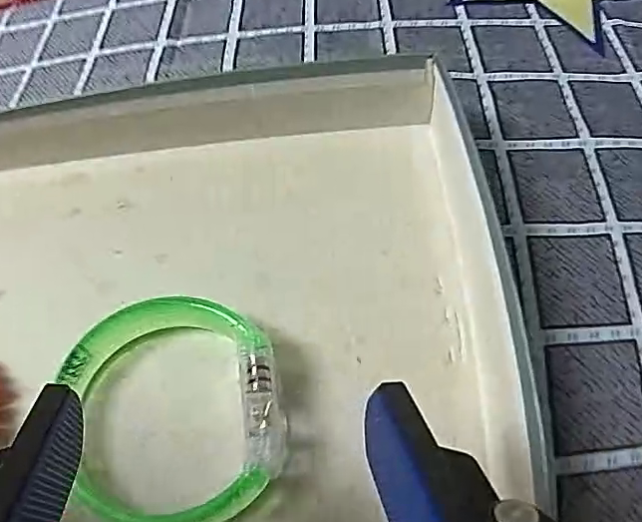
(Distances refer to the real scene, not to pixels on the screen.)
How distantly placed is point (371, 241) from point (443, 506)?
0.458ft

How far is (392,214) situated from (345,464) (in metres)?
0.09

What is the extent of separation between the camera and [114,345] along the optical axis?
19.2 cm

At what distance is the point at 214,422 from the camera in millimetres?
182

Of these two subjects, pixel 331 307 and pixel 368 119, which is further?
pixel 368 119

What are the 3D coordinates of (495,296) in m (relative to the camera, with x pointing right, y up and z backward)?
(0.051, -0.011, -0.174)

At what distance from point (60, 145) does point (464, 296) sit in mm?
177

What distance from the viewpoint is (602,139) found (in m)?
0.24

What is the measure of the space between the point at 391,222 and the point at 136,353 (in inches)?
3.96

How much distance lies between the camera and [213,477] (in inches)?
6.75

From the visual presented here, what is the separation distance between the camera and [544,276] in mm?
205

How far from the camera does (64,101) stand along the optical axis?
228 mm

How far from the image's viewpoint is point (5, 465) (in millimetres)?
85

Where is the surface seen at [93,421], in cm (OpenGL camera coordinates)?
(-7.2, -5.2, -18.3)

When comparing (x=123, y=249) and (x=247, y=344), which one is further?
(x=123, y=249)

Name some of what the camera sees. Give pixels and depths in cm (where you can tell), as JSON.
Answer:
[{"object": "bangle", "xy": [182, 406]}, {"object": "tray", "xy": [467, 202], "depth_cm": 20.0}]

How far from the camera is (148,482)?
0.562 feet

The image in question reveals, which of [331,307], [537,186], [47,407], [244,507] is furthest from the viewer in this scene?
[537,186]
